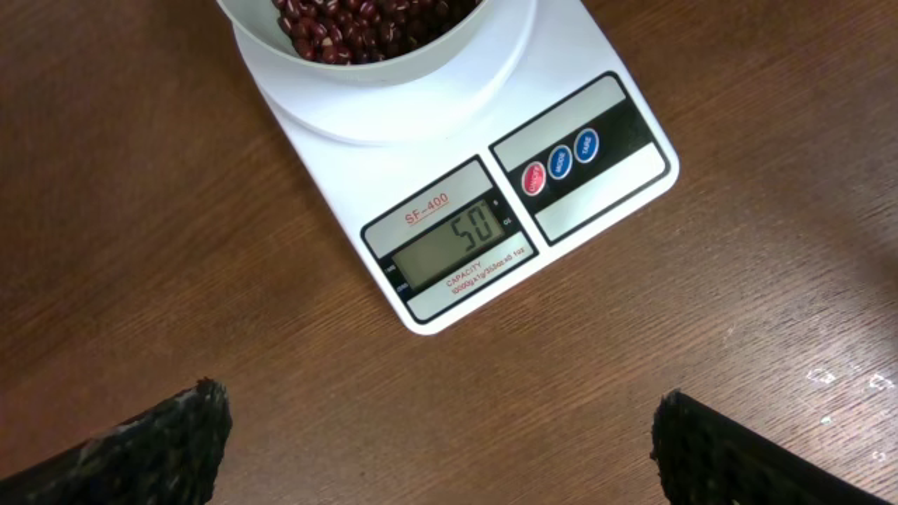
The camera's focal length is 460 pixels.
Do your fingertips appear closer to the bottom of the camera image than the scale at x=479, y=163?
yes
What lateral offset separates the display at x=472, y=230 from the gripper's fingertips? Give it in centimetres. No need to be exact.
1 to the right
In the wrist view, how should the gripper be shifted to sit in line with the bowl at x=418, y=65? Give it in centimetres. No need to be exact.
1 to the left, then 6 up
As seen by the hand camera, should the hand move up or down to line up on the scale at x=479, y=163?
up
